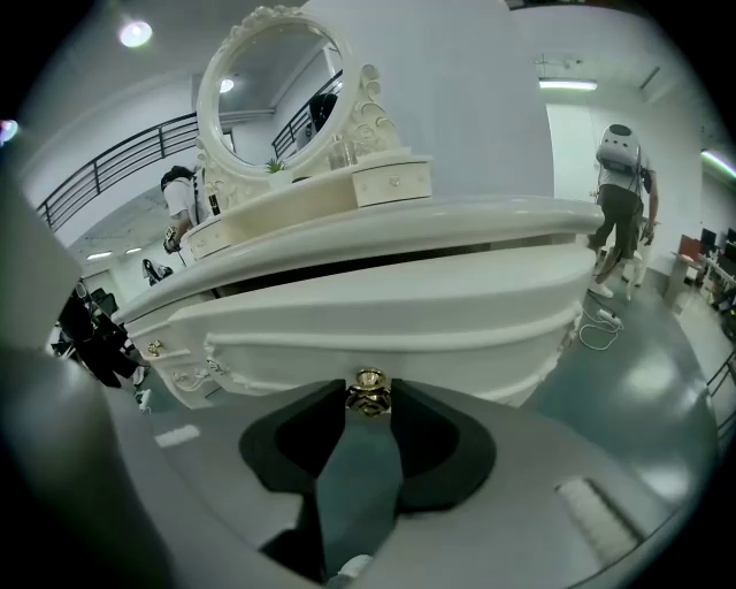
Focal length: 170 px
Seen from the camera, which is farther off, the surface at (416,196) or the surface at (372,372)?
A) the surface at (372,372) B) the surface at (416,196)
B

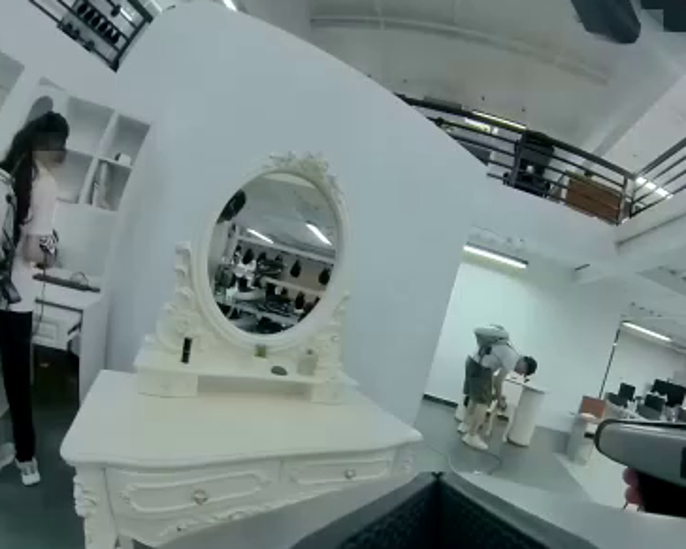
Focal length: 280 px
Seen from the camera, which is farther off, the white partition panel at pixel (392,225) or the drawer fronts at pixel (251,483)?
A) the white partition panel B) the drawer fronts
A

